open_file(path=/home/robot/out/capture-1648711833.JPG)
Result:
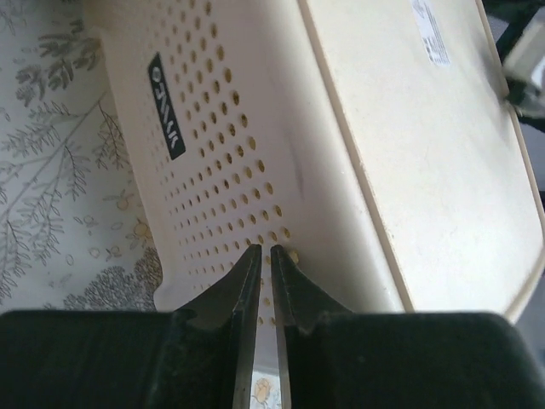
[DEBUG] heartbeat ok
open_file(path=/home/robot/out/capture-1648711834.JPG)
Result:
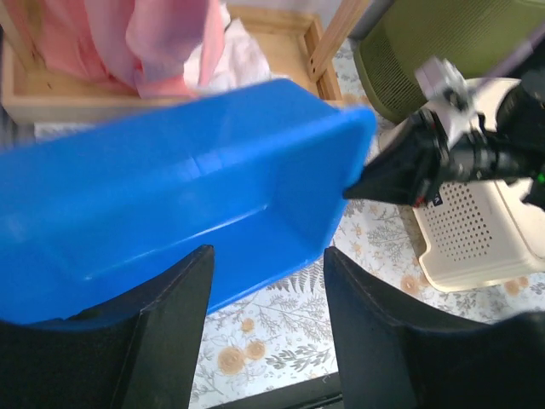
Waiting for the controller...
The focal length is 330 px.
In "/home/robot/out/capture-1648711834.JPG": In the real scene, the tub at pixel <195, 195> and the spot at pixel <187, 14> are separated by 22.0 cm, point to point.
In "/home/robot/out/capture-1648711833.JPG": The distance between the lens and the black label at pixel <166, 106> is 19.3 cm.
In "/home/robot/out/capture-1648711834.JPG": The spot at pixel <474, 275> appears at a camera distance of 56.4 cm.
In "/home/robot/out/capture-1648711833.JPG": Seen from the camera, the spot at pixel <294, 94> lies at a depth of 12.3 cm.
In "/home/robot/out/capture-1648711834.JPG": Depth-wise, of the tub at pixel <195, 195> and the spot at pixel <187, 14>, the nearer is the spot at pixel <187, 14>.
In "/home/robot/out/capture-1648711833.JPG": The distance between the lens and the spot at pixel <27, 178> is 22.0 cm.
